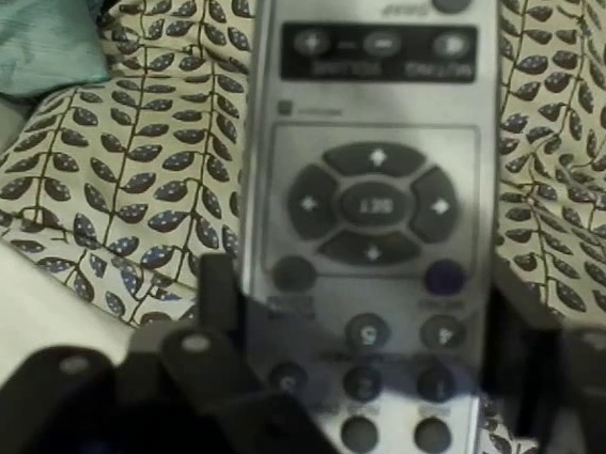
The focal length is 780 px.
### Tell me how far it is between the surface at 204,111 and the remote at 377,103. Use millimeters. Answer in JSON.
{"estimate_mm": 348}

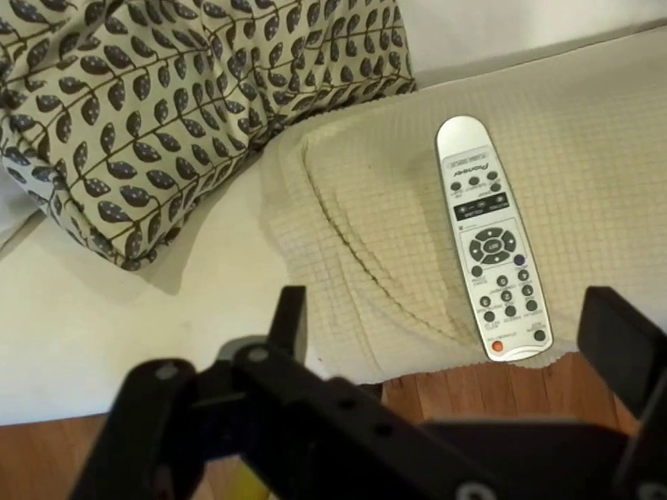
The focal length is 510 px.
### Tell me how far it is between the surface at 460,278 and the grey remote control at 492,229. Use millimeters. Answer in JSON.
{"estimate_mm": 43}

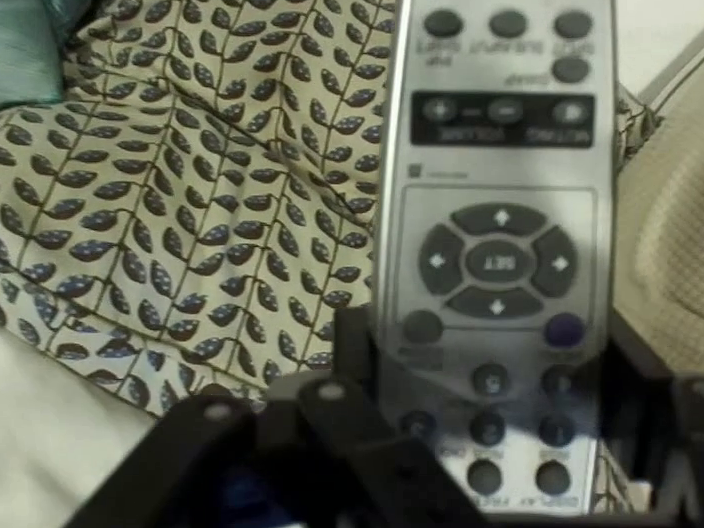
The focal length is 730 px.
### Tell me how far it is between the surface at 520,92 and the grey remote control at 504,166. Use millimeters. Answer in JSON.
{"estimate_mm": 15}

